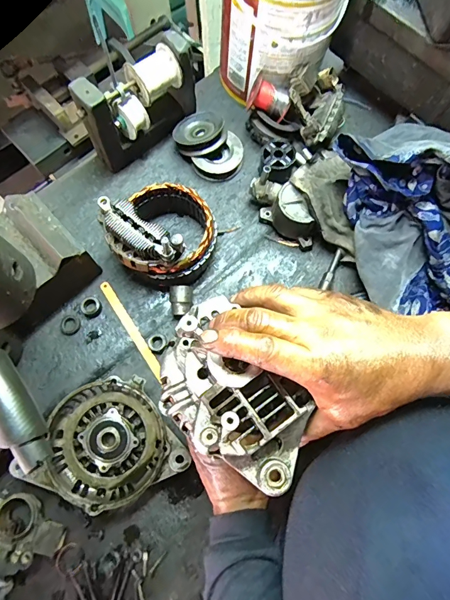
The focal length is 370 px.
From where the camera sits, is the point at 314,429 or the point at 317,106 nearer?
the point at 314,429

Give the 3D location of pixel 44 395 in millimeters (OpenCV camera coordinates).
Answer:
(-235, 124, 483)

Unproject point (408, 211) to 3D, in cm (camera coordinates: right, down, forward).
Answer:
(22.7, -11.0, 45.9)

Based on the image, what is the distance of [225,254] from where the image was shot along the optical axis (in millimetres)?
539

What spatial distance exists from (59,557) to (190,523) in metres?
0.157

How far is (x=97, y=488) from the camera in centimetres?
44.9

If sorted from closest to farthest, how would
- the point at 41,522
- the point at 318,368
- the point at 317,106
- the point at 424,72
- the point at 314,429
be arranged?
the point at 318,368, the point at 314,429, the point at 41,522, the point at 424,72, the point at 317,106

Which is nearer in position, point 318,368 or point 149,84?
point 318,368

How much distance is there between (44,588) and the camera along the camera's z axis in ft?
1.412

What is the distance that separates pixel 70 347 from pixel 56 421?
0.317 ft

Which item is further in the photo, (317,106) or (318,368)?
(317,106)

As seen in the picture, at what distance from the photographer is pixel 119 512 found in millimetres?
457

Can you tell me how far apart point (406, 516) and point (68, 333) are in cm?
43.7

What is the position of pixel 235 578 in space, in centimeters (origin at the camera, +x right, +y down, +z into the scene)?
(1.0, 24.0, 32.1)

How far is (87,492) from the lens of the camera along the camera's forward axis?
0.441 meters

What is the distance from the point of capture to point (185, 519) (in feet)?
1.495

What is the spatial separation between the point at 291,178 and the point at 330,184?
5.6cm

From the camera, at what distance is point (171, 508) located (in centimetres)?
45.7

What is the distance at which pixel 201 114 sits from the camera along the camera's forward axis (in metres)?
0.581

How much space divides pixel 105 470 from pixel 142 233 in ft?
0.945

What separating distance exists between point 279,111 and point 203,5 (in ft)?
1.012

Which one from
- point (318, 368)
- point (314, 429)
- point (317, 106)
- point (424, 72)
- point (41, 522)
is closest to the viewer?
point (318, 368)

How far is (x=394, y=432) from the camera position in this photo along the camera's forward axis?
0.275 metres
